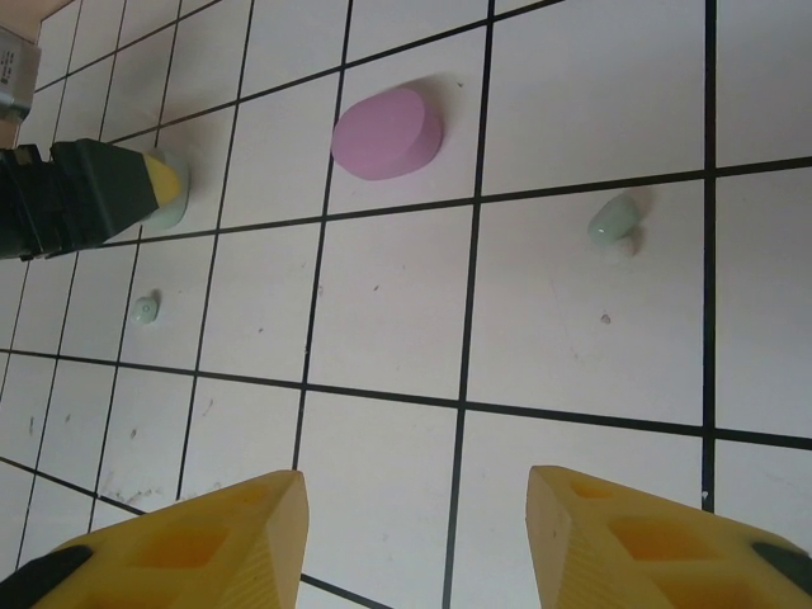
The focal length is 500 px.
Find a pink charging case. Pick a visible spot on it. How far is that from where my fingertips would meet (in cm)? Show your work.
Where the fingertips would meet: at (416, 494), depth ≈ 9.3 cm
Pink charging case: at (387, 136), depth ≈ 25.5 cm
Forward = object depth - fingertip depth = 25.5 - 9.3 = 16.2 cm
Right of the fingertips ≈ -1.1 cm
Down from the fingertips ≈ -12.3 cm
Straight-line distance = √(forward² + right² + down²) = √(16.2² + (-1.1)² + (-12.3)²) = 20.4 cm
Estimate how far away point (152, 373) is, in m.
0.366
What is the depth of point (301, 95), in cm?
33.2
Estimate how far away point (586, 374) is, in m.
0.207
